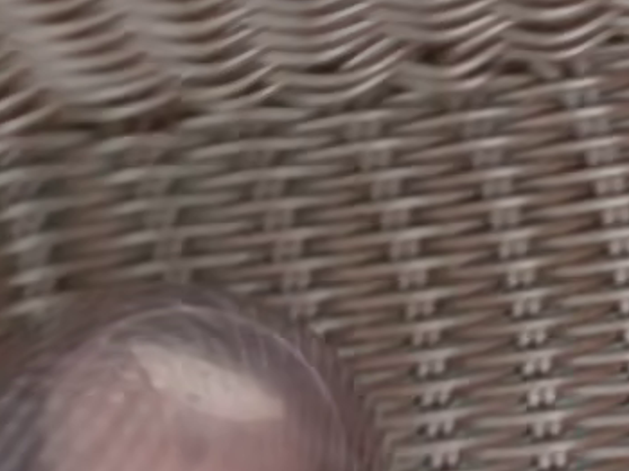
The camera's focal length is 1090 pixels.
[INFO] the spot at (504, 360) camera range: 21 centimetres
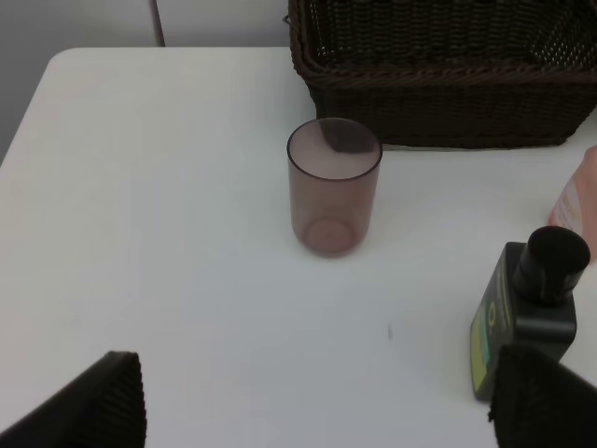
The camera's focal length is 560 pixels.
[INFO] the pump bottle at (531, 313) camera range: 31 centimetres
